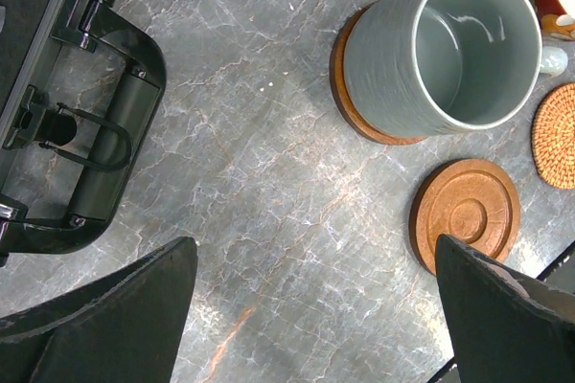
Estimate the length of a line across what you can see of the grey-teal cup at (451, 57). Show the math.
Actual size ≈ 12.2 cm
Edge pixels: (352, 99), (537, 21)
Size in the image = √((537 − 352)² + (99 − 21)²) = 201 px
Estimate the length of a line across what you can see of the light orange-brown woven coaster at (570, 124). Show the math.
Actual size ≈ 9.8 cm
Edge pixels: (571, 83), (571, 188)
Size in the image = 188 − 83 = 105 px
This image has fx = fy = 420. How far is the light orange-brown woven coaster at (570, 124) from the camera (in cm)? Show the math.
Distance from the camera = focal length × actual size ÷ size in the image = 420 × 9.8 ÷ 105 = 39.2 cm
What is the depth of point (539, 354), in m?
0.080
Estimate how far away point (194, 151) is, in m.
0.280
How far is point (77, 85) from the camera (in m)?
0.251
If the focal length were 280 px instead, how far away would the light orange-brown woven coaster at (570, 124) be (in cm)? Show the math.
Distance from the camera = focal length × actual size ÷ size in the image = 280 × 9.8 ÷ 105 = 26.1 cm
